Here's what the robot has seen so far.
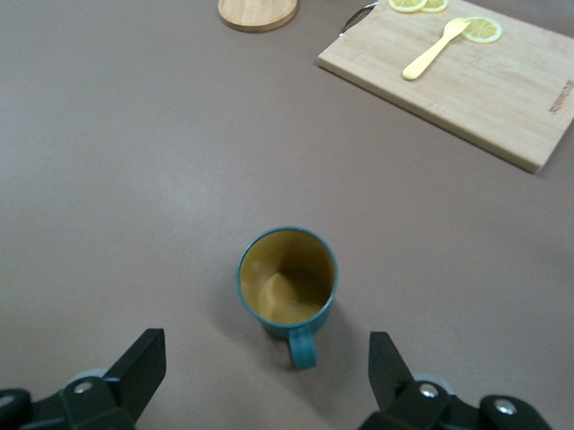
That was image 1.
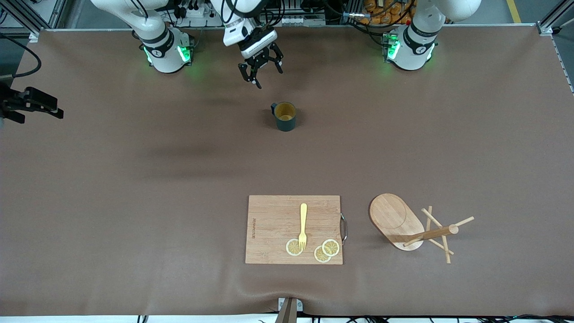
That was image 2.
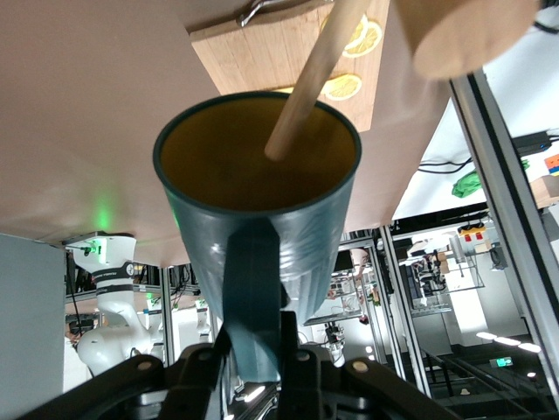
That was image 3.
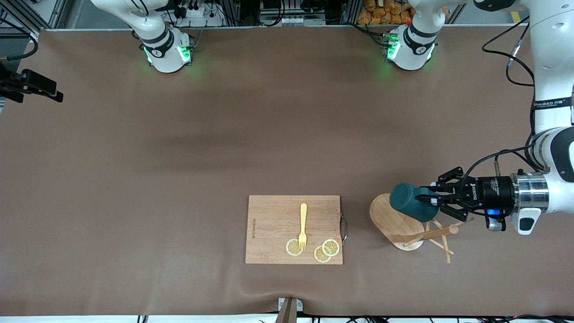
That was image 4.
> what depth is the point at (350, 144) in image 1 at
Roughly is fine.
Around 45 centimeters.
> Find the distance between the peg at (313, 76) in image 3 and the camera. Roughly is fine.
Roughly 12 centimeters from the viewpoint.
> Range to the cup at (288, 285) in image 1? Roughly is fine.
It's 37 centimeters away.
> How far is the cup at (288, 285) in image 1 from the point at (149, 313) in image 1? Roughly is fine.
It comes to 15 centimeters.
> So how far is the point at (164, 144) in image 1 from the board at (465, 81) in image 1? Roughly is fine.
42 centimeters or so.
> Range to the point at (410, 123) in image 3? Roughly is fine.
Somewhere near 72 centimeters.
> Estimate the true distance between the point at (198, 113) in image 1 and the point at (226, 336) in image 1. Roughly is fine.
Straight line: 31 centimeters.
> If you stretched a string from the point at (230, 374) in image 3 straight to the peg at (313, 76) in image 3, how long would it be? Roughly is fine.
I'd say 12 centimeters.
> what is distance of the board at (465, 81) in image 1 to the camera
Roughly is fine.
The depth is 47 centimeters.
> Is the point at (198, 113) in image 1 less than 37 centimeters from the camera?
no
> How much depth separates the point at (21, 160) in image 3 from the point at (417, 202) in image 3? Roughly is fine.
About 78 centimeters.
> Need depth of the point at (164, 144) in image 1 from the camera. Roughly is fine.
Its depth is about 47 centimeters.
